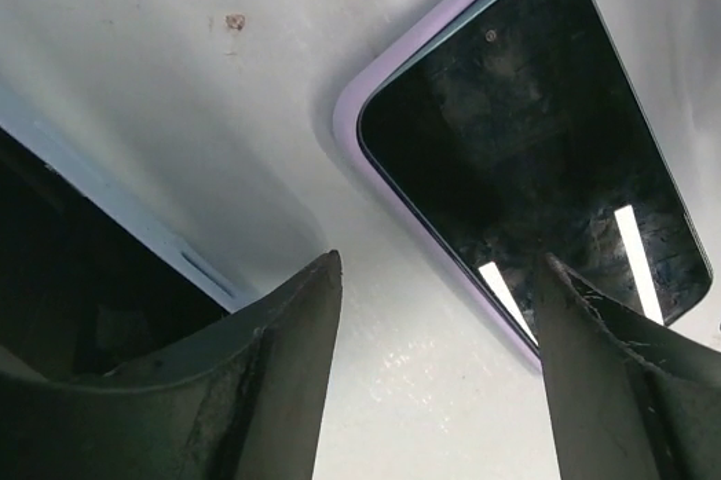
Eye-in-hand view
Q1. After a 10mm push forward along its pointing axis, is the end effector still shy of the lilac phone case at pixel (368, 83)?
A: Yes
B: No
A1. A

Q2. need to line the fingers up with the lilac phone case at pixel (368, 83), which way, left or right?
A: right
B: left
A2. B

